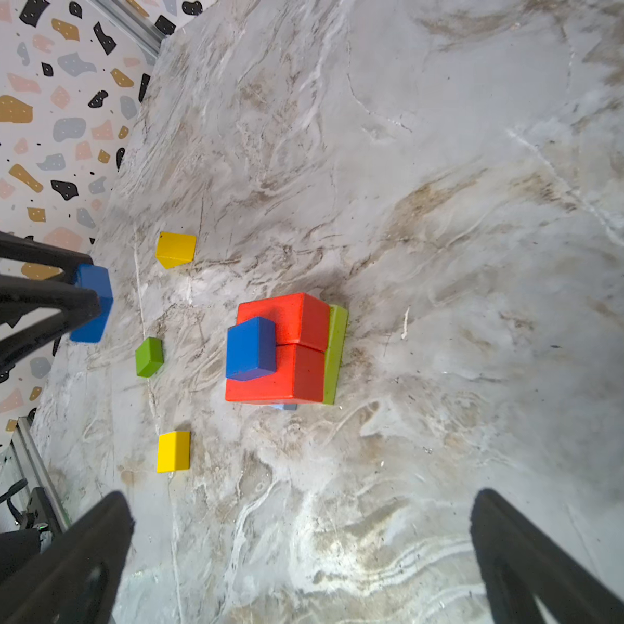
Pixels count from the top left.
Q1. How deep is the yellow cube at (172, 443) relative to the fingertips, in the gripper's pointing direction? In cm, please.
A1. 16.3

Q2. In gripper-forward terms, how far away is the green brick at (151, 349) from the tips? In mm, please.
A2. 257

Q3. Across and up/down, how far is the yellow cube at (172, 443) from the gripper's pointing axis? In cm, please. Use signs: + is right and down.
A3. -11.0, 14.8

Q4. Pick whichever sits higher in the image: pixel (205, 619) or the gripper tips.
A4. The gripper tips

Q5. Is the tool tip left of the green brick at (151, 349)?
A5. No

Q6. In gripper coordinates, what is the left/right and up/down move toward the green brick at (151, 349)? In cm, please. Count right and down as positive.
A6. -15.7, 11.8

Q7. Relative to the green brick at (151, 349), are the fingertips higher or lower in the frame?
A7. Lower

